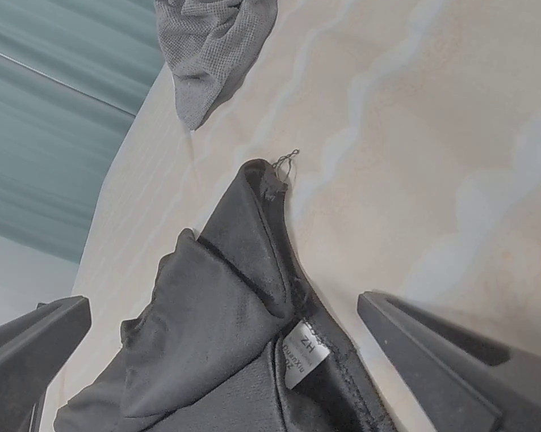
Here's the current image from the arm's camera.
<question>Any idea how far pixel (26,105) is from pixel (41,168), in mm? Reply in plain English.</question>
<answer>Pixel (26,105) and pixel (41,168) are 476mm apart.</answer>
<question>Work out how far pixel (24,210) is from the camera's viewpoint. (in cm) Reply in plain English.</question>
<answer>In camera coordinates, pixel (24,210) has a depth of 178.1cm.</answer>
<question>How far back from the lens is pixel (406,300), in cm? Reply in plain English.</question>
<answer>Measured from the camera, pixel (406,300) is 9.7cm away.</answer>
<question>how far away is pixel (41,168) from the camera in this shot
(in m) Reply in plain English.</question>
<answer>Looking through the camera, pixel (41,168) is about 1.591m away.</answer>
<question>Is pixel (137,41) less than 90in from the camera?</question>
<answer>yes</answer>
